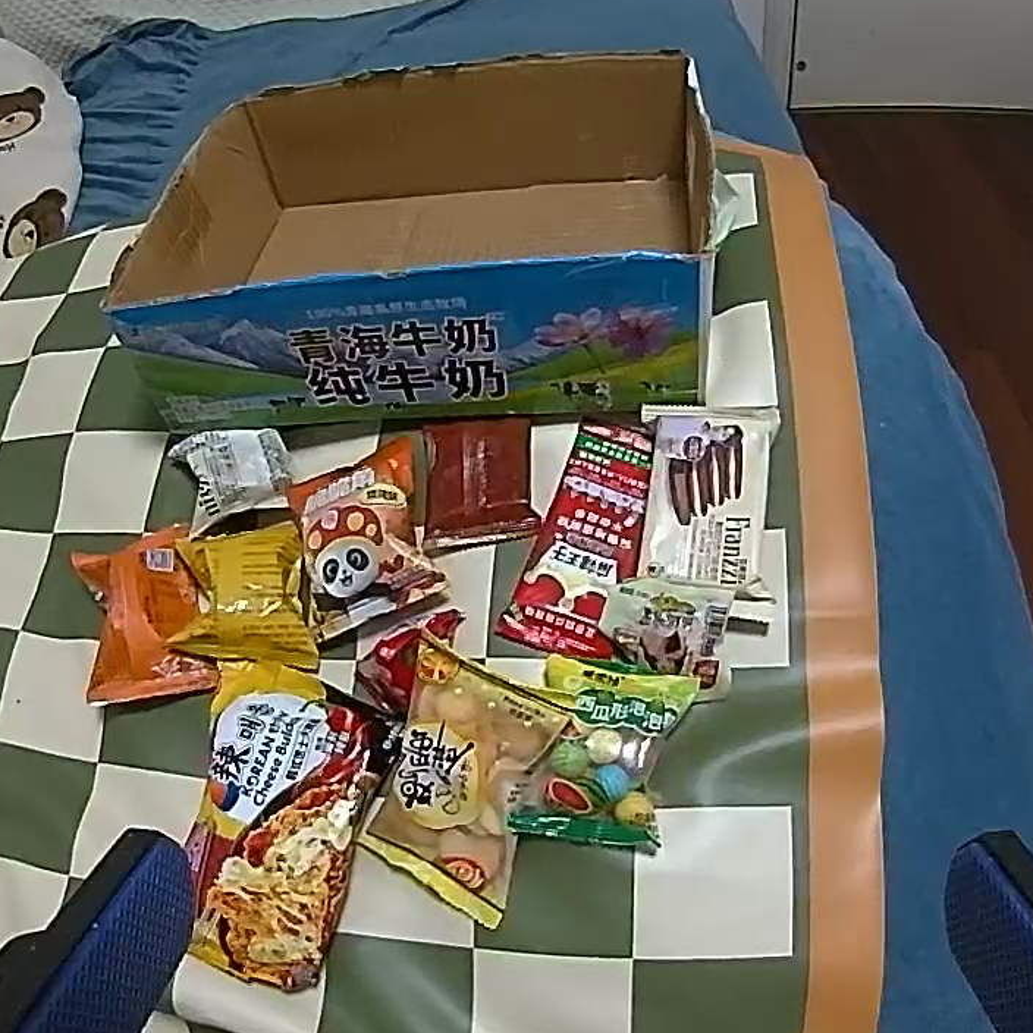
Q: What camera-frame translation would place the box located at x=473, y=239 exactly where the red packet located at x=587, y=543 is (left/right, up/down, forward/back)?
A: right 76 mm, then down 219 mm, then back 137 mm
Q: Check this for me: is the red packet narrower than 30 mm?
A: no
